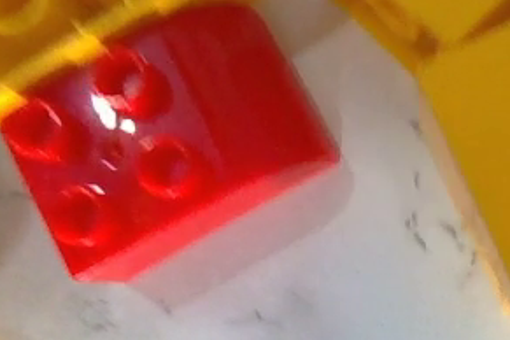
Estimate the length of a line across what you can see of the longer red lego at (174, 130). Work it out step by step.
True size ≈ 4.9 cm
Edge pixels: (39, 206), (290, 65)
Size in pixels = √((290 - 39)² + (206 - 65)²) = 288 px
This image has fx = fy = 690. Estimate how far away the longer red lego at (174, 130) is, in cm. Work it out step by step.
Distance = focal length × true size / size in pixels = 690 × 4.9 / 288 = 11.7 cm
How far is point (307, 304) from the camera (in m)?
0.127
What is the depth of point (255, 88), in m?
0.115
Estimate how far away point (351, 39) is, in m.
0.127
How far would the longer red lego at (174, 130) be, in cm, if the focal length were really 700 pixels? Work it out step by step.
Distance = focal length × true size / size in pixels = 700 × 4.9 / 288 = 11.9 cm
